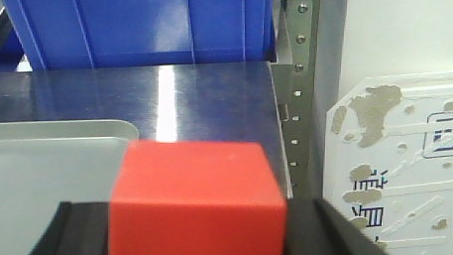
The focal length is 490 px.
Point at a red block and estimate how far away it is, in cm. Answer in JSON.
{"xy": [198, 206], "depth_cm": 8.6}
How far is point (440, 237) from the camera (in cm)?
94.7
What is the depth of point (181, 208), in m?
0.086
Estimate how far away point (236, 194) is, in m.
0.090
